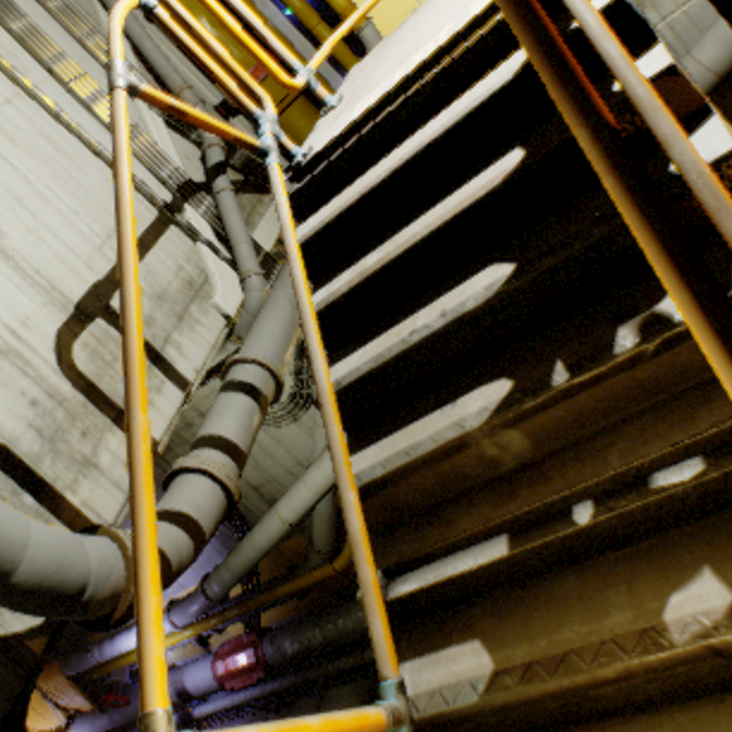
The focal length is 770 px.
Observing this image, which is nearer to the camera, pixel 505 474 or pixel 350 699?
pixel 505 474

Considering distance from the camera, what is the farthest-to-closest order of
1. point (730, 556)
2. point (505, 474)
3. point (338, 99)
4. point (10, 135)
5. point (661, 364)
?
point (10, 135), point (338, 99), point (505, 474), point (661, 364), point (730, 556)

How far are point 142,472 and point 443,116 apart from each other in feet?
7.53

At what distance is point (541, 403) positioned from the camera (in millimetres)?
2944

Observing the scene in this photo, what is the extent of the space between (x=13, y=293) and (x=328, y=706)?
11.3 meters

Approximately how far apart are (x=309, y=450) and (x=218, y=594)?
357 cm

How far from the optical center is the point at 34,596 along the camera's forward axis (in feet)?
14.5

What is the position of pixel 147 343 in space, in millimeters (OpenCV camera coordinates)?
(-2133, -223, 7232)

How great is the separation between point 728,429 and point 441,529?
1.11 meters

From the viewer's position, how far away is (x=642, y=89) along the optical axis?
266 centimetres

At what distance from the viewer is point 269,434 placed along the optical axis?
1435cm

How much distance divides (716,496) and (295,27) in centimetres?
930

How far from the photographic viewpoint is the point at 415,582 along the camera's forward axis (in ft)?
10.6

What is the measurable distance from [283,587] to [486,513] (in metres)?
12.8

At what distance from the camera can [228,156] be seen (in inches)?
381

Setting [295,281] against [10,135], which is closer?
[295,281]

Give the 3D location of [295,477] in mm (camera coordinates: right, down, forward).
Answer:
(-1419, 2025, 14899)

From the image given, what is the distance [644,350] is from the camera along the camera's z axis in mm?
2740

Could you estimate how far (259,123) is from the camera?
4.24 metres

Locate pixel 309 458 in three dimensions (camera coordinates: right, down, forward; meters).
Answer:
(-1.12, 1.62, 14.52)

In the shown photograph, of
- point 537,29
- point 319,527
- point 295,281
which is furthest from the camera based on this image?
point 319,527

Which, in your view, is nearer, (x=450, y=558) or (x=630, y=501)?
(x=630, y=501)

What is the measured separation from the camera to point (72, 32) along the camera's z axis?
27.6ft
